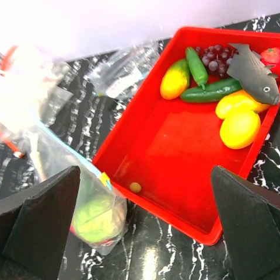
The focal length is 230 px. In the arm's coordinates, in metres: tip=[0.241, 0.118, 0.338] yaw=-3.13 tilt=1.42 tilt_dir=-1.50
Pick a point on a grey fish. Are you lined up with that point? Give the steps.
Grey fish: pixel (253, 73)
Going straight down, the gripper lands at: (209, 231)
Gap right in the picture ≈ 0.123 m
Gap up in the picture ≈ 0.264 m
Picture right, in the arm's axes = (cos(yaw), sin(yaw)) = (cos(-3.13), sin(-3.13)) = (-1.000, -0.012)
Picture up, in the arm's axes = (-sin(yaw), cos(yaw)) = (0.012, -1.000)
Move = gap right × picture right + gap up × picture up = 0.123 × (-1.000, -0.012) + 0.264 × (0.012, -1.000) = (-0.120, -0.265) m
New position = tip + move = (0.241, 0.118) + (-0.120, -0.265) = (0.121, -0.147) m
Distance to move = √((-0.120)² + (-0.265)²) = 0.291 m
Lined up (within 0.02 m)? 0.291 ≥ 0.02, so no
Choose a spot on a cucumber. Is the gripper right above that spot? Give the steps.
Cucumber: pixel (210, 91)
Going straight down, the gripper lands at: (209, 231)
Gap right in the picture ≈ 0.040 m
Gap up in the picture ≈ 0.289 m
Picture right, in the arm's axes = (cos(yaw), sin(yaw)) = (cos(-3.13), sin(-3.13)) = (-1.000, -0.012)
Picture up, in the arm's axes = (-sin(yaw), cos(yaw)) = (0.012, -1.000)
Move = gap right × picture right + gap up × picture up = 0.040 × (-1.000, -0.012) + 0.289 × (0.012, -1.000) = (-0.037, -0.289) m
New position = tip + move = (0.241, 0.118) + (-0.037, -0.289) = (0.204, -0.171) m
Distance to move = √((-0.037)² + (-0.289)²) = 0.291 m
Lined up (within 0.02 m)? 0.291 ≥ 0.02, so no
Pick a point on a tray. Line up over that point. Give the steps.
Tray: pixel (151, 105)
Going straight down, the gripper lands at: (209, 231)
Gap right in the picture ≈ -0.105 m
Gap up in the picture ≈ 0.310 m
Picture right, in the arm's axes = (cos(yaw), sin(yaw)) = (cos(-3.13), sin(-3.13)) = (-1.000, -0.012)
Picture up, in the arm's axes = (-sin(yaw), cos(yaw)) = (0.012, -1.000)
Move = gap right × picture right + gap up × picture up = -0.105 × (-1.000, -0.012) + 0.310 × (0.012, -1.000) = (0.109, -0.309) m
New position = tip + move = (0.241, 0.118) + (0.109, -0.309) = (0.350, -0.191) m
Distance to move = √(0.109² + (-0.309)²) = 0.328 m
Already lined up (within 0.02 m)? 0.328 ≥ 0.02, so no
